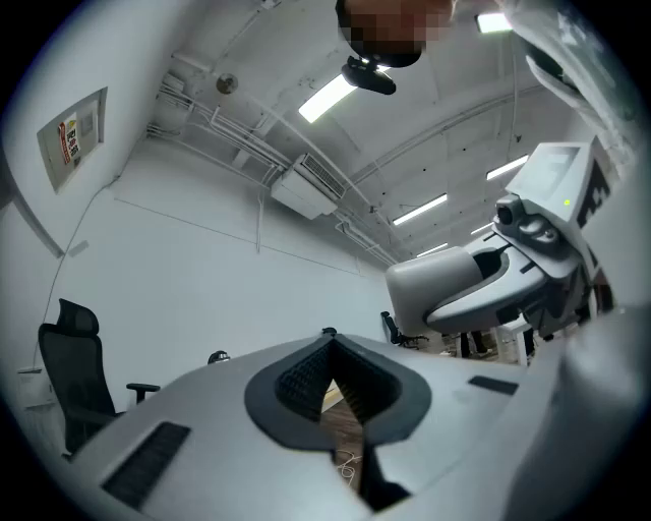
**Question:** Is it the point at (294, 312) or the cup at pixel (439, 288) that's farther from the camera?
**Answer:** The more distant is the point at (294, 312).

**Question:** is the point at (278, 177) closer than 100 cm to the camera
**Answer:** No

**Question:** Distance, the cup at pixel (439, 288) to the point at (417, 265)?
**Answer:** Around 3.3 cm, point to point.

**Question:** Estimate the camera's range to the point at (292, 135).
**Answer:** Roughly 185.0 cm.

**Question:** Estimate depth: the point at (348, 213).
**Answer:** I'd say 299.6 cm.

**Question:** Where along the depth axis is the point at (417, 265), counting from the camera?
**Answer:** I'd estimate 14.6 cm.

